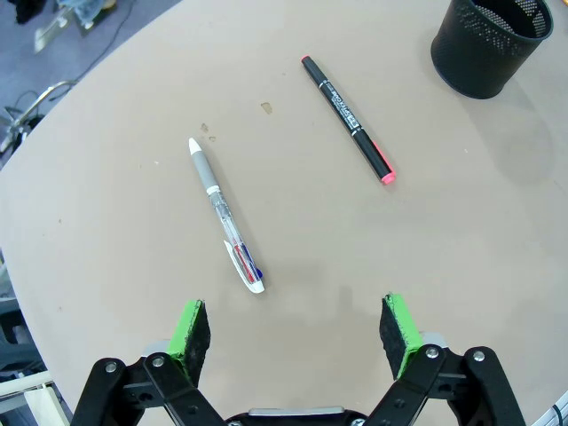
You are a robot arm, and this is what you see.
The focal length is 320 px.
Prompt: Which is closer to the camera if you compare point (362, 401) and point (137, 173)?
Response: Point (362, 401)

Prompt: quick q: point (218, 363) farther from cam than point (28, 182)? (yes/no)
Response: No

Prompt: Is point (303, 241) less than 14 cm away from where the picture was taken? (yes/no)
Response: No

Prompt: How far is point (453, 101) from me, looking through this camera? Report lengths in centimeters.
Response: 24.3 cm

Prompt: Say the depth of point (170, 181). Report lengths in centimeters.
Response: 27.2 cm

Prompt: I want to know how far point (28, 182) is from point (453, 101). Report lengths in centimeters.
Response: 46.5 cm

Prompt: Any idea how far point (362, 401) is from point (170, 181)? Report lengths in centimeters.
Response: 24.8 cm

